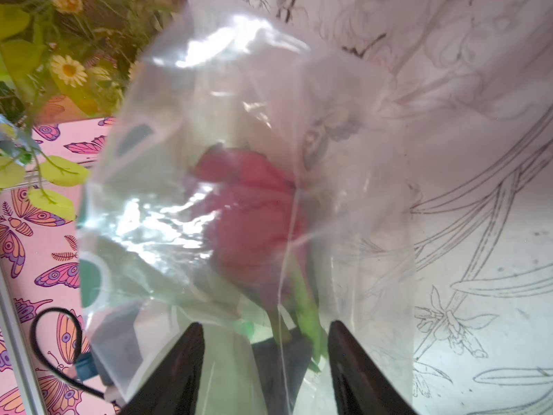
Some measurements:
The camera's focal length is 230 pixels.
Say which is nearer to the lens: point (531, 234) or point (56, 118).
point (531, 234)

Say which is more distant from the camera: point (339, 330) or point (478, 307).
point (478, 307)

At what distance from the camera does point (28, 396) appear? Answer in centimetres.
57.0

